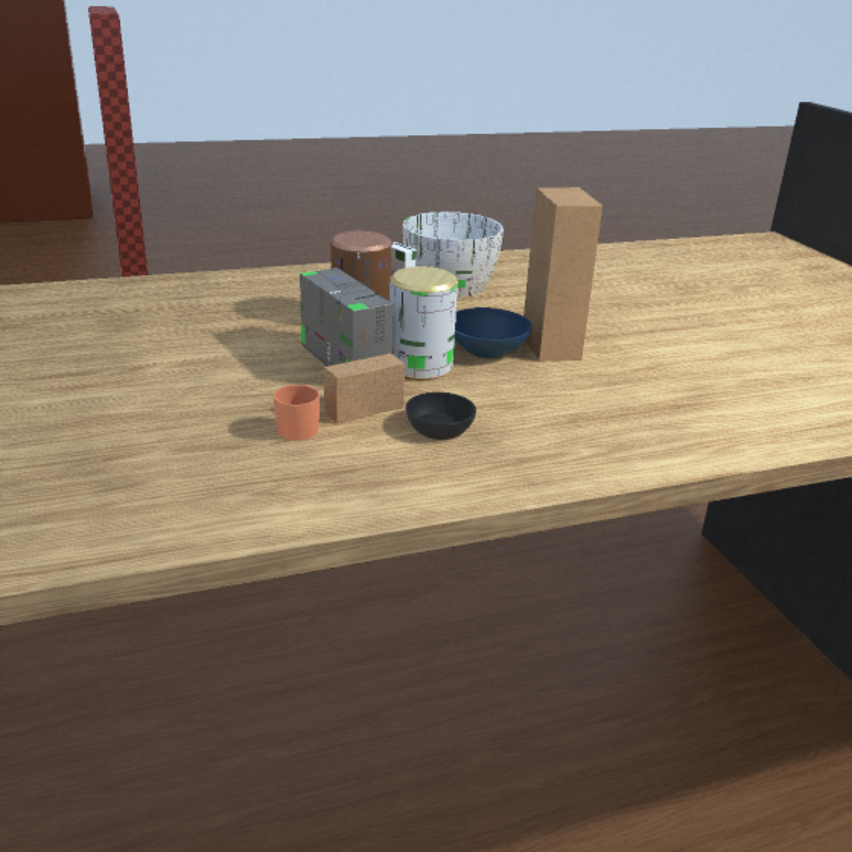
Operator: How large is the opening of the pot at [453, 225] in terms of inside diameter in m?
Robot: 0.13
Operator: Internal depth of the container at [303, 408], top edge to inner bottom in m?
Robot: 0.03
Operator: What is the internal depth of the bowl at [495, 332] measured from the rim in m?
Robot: 0.03
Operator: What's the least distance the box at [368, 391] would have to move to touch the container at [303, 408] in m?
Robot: 0.02
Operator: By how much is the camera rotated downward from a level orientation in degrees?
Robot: 29
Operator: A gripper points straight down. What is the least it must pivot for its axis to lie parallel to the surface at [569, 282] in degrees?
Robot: 0
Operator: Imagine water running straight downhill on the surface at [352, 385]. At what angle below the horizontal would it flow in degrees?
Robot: 90
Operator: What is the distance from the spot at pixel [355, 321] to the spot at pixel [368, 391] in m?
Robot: 0.08
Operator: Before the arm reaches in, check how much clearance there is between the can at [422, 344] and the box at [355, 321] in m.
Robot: 0.01
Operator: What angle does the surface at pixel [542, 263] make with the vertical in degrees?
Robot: 1
